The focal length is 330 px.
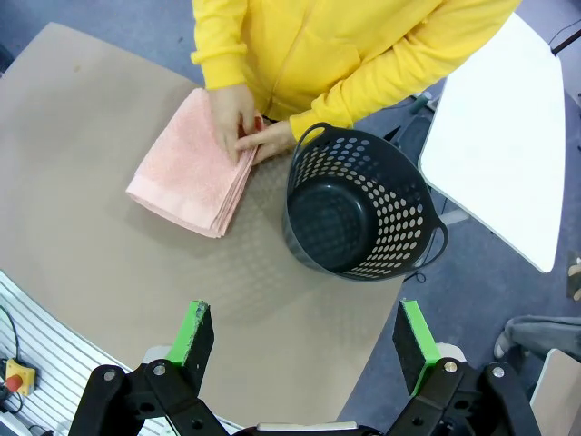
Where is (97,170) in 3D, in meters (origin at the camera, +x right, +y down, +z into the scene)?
(-0.414, -0.114, 0.610)

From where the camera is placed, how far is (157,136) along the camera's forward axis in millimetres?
647

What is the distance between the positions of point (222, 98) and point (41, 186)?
1.517 feet

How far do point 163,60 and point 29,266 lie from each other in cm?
146.0

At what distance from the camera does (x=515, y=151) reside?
853 millimetres

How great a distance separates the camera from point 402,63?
476 mm

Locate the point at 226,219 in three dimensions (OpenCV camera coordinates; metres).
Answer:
(-0.121, -0.008, 0.600)

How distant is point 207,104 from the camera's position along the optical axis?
2.029ft

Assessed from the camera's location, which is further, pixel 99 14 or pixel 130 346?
pixel 99 14

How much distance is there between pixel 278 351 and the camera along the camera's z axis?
24.20 inches

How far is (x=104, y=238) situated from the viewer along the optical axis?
59.0cm

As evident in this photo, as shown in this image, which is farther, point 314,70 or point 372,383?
point 372,383

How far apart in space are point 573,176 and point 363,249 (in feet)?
8.95

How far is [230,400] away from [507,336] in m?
1.74

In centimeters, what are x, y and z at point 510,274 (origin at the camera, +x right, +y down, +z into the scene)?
(140.3, 32.6, 176.1)

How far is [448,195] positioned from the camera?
76.9cm

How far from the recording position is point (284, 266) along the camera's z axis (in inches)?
25.53

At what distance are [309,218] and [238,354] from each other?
1.015 ft

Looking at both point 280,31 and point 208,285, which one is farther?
point 208,285

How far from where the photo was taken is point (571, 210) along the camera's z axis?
200.0 cm

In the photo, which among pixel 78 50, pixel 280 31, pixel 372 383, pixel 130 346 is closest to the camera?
pixel 280 31

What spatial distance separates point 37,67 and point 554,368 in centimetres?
195.3

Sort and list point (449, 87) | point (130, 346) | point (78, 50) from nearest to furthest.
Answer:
point (130, 346)
point (78, 50)
point (449, 87)
